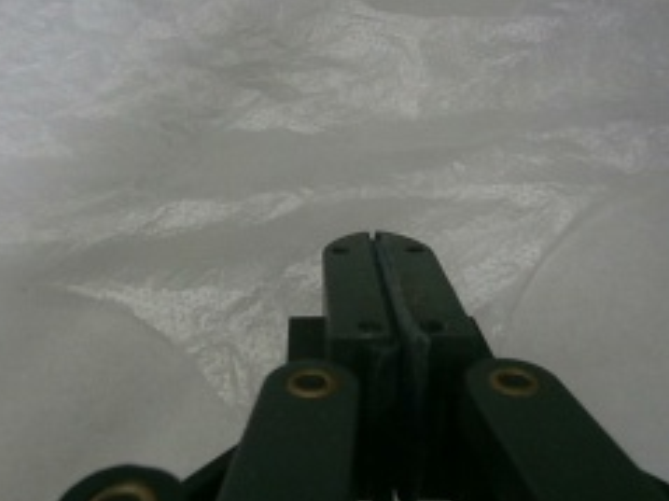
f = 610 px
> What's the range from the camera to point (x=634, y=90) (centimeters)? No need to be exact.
13cm
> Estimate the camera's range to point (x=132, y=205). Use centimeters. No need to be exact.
12cm
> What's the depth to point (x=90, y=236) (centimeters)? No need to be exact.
12cm
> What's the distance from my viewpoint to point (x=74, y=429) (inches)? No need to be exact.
4in
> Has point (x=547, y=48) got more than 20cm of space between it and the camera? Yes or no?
no
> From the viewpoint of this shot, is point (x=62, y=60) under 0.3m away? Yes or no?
yes
